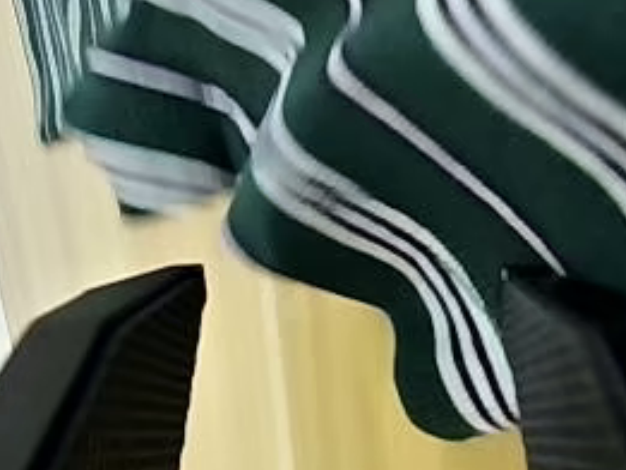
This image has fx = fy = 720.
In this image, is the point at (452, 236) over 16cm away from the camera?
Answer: no
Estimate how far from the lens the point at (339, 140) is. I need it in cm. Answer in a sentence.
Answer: From the lens, the point at (339, 140) is about 10.9cm away.
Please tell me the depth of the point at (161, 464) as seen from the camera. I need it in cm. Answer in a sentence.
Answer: In camera coordinates, the point at (161, 464) has a depth of 8.5cm.
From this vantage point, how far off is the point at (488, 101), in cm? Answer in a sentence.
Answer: Measured from the camera, the point at (488, 101) is 9.1cm away.
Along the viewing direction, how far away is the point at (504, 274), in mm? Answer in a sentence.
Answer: From the lens, the point at (504, 274) is about 96mm away.
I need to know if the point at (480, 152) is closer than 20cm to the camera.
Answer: yes
